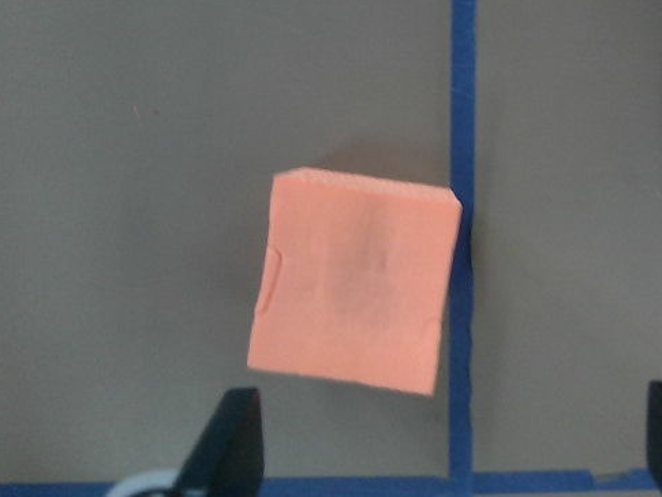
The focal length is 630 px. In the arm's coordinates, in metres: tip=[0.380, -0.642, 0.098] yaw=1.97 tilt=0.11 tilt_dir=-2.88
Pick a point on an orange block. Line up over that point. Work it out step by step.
Orange block: at (350, 309)
Going straight down, the gripper lands at: (440, 356)
Offset right in the picture ≈ -0.028 m
Offset up in the picture ≈ 0.016 m
Picture right, in the arm's axes = (cos(yaw), sin(yaw)) = (cos(1.97), sin(1.97)) = (-0.389, 0.921)
Picture up, in the arm's axes = (-sin(yaw), cos(yaw)) = (-0.921, -0.389)
Move = offset right × picture right + offset up × picture up = -0.028 × (-0.389, 0.921) + 0.016 × (-0.921, -0.389) = (-0.004, -0.032) m
Goal = tip + move = (0.380, -0.642) + (-0.004, -0.032) = (0.376, -0.674) m
Length of the move = √((-0.004)² + (-0.032)²) = 0.032 m
Lined up before the move (within 0.02 m)? 0.032 ≥ 0.02, so no
